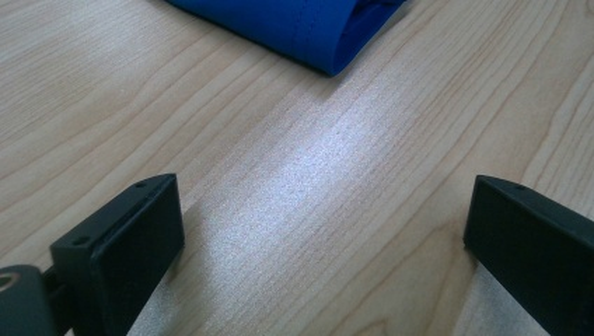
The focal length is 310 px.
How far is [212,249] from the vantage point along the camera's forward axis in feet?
0.315

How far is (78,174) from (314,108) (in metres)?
0.090

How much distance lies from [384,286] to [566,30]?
152 mm

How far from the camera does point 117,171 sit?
108 mm

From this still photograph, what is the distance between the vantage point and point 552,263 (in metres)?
0.062

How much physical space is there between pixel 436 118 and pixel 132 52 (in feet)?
0.440

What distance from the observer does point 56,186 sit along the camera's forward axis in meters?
0.106

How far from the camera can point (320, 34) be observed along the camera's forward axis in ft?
0.373

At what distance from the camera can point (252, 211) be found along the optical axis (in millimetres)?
102

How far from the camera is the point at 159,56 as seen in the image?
13.5 centimetres

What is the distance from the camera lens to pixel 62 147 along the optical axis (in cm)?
11.3

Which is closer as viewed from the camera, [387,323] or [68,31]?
[387,323]

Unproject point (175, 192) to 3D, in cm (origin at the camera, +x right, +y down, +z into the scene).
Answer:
(-3.3, 0.7, 8.2)

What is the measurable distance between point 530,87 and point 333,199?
0.099 meters

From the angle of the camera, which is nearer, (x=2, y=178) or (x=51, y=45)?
(x=2, y=178)

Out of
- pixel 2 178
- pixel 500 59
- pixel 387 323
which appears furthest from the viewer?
pixel 500 59

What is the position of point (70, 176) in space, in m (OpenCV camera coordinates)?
(-0.081, 0.003, 0.107)

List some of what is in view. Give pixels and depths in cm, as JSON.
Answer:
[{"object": "blue cloth", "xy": [308, 27], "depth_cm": 11.5}]
